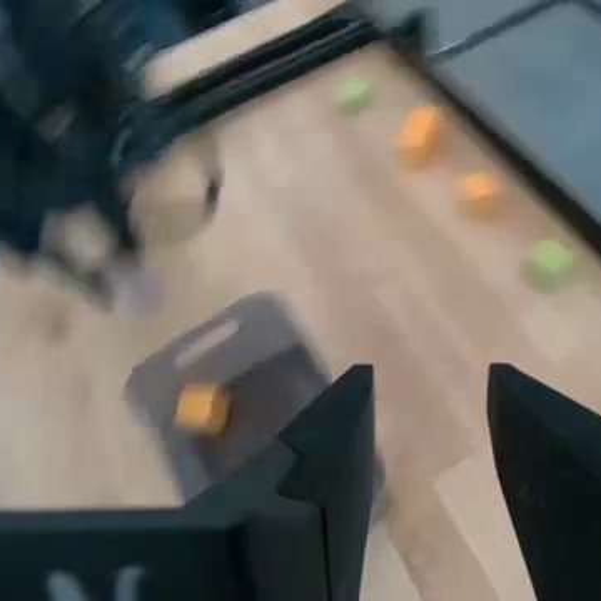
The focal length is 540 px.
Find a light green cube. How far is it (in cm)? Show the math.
Pixel: (550, 261)
Opposite edges: (538, 287), (559, 244)
Size in the image = sqrt((559 - 538)**2 + (287 - 244)**2) = 48 px
Real size ~ 4.4 cm
Distance from the camera = focal length * real size / size in the image = 540 * 4.4 / 48 = 49.5 cm
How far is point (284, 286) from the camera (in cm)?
55.0
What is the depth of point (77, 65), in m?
0.33
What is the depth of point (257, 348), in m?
0.49
